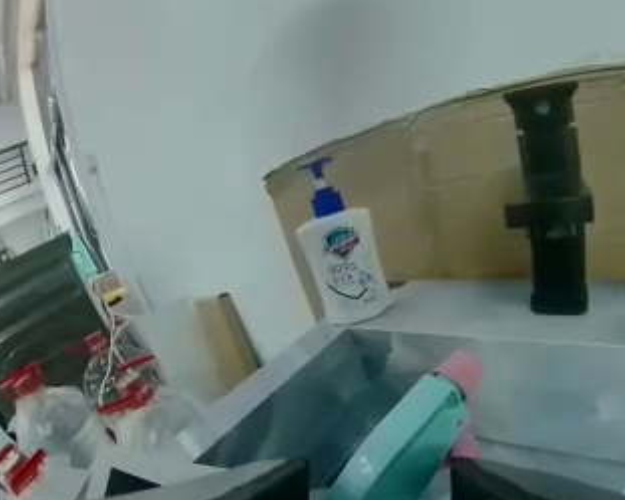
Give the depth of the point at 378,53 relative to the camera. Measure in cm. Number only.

36.7

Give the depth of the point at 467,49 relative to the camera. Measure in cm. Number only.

29.3

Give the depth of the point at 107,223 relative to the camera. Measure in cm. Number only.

162.9

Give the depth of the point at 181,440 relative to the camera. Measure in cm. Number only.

21.4

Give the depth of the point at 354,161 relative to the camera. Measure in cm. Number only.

42.4

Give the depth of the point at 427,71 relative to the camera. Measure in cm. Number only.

33.3

